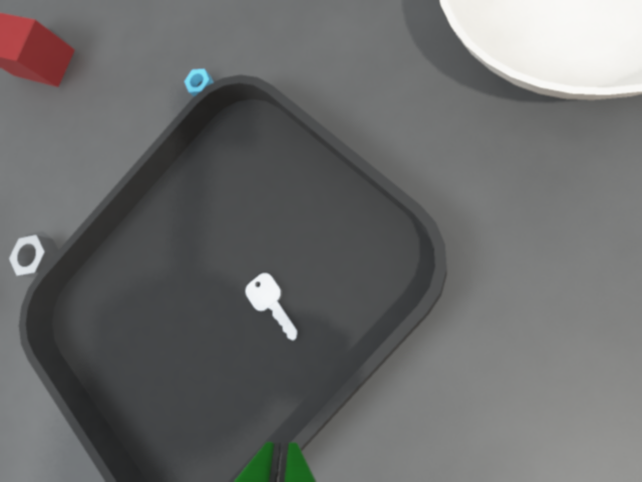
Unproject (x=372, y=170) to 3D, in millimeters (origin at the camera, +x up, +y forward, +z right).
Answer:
(37, 235, 27)

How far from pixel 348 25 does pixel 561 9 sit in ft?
0.398

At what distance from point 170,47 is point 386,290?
234 millimetres

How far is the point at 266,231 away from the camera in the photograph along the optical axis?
0.876 feet

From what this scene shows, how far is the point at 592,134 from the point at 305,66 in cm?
17.0

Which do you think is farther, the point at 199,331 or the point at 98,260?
the point at 98,260

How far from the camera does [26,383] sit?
0.296m

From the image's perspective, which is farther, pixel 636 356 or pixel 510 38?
pixel 510 38

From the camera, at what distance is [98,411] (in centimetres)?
27.3

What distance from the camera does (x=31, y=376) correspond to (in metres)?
0.296

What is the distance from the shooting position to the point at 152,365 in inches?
10.62

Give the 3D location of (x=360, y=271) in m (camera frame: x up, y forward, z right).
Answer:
(-0.017, 0.246, 0.022)

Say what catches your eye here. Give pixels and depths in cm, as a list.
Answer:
- tray (183, 310): 27.2 cm
- block (32, 50): 31.6 cm
- nut (197, 78): 30.3 cm
- key (270, 300): 25.4 cm

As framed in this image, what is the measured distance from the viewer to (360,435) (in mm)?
232

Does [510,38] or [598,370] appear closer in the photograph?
[598,370]

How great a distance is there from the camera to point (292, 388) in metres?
0.244

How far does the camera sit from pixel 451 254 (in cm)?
23.8
